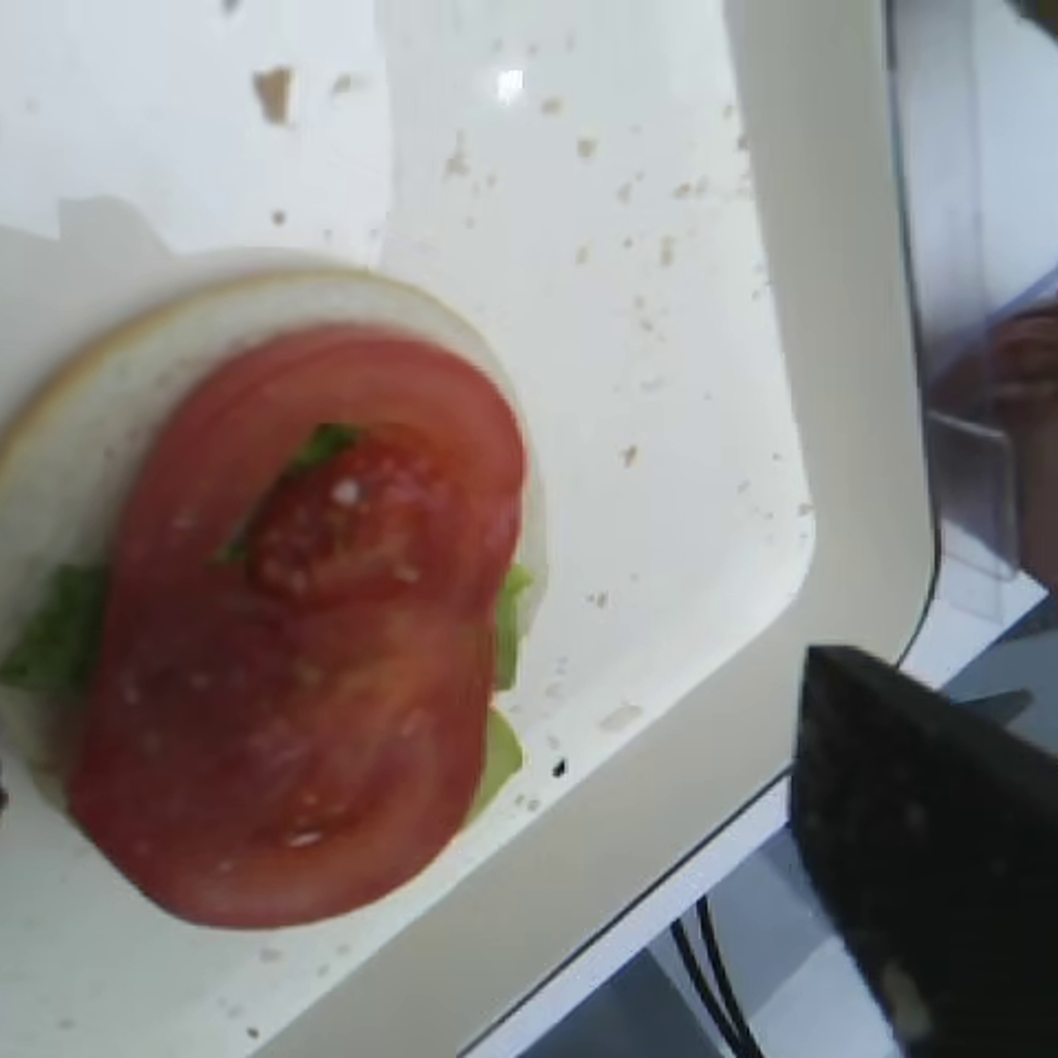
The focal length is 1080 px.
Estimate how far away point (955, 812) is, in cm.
9.1
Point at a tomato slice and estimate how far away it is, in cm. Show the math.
Position in the image: (281, 759)
Endpoints: (246, 927), (362, 329)
Size in the image = √((362 - 246)² + (927 - 329)²) = 609 px
Real size ≈ 8.8 cm
Depth = focal length · real size / size in the image = 1080 · 8.8 / 609 = 15.6 cm
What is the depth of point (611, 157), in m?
0.181
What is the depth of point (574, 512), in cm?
20.7
